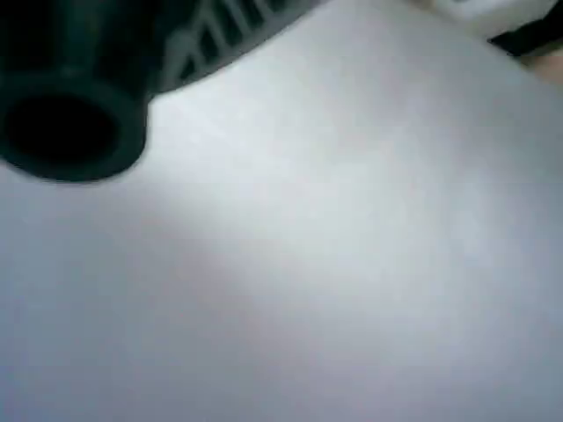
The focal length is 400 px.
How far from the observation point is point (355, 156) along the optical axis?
0.487ft

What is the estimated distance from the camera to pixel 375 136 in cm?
14.4

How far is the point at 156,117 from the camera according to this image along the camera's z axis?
0.145 metres

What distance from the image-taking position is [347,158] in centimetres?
14.9

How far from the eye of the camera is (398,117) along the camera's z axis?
0.140 meters

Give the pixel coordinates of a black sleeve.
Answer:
(66, 133)

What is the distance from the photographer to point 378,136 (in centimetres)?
14.4

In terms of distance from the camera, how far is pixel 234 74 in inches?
5.35

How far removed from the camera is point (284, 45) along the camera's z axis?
13.1 cm
